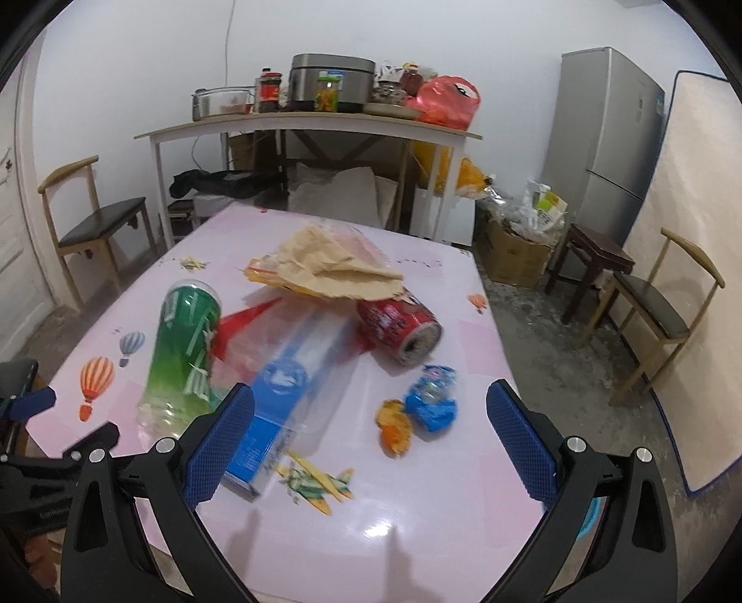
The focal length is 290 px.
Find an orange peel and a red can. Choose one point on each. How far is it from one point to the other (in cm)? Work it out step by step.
Orange peel: pixel (394, 427), depth ≈ 24.3 cm
Red can: pixel (402, 329), depth ≈ 28.9 cm
Offset across the image ≈ 8.7 cm
Depth offset = 28.9 - 24.3 = 4.6 cm
Distance = sqrt(offset across the image^2 + depth offset^2) = sqrt(8.7^2 + 4.6^2) = 9.8 cm
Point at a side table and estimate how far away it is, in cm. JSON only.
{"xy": [305, 125], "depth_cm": 69.7}
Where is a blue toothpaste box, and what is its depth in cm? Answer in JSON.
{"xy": [268, 418], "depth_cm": 20.9}
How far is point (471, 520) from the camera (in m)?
0.181
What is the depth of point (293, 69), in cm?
63.0
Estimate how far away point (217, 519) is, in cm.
15.9
